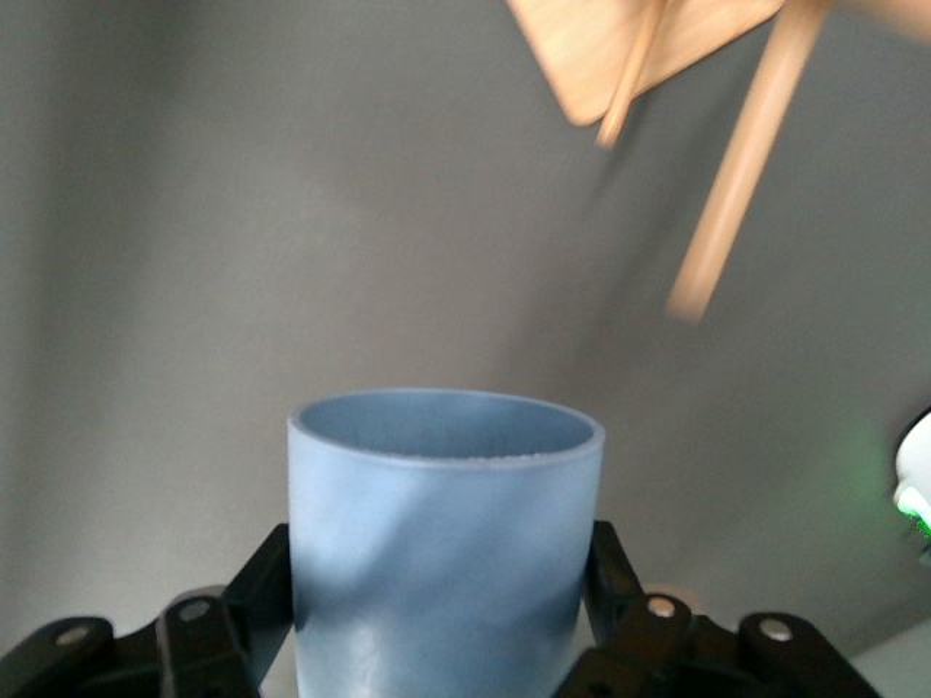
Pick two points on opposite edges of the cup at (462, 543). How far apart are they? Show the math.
True span ≈ 6.7 cm
Edges: (291, 543), (588, 543)
Span in the image = 588 - 291 = 297 px
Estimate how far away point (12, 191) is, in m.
0.518
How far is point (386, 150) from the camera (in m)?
0.463
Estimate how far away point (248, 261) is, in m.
0.531
